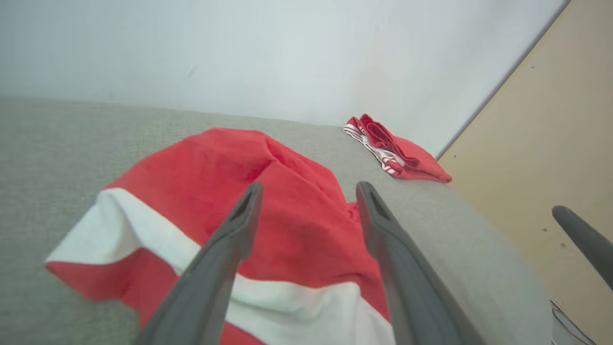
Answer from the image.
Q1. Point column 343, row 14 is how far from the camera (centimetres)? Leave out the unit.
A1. 50.0

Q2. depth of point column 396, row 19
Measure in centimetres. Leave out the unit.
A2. 56.6

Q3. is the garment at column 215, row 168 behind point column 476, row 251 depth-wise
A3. no

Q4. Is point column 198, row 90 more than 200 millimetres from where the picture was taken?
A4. yes

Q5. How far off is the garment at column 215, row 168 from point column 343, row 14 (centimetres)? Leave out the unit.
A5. 52.6

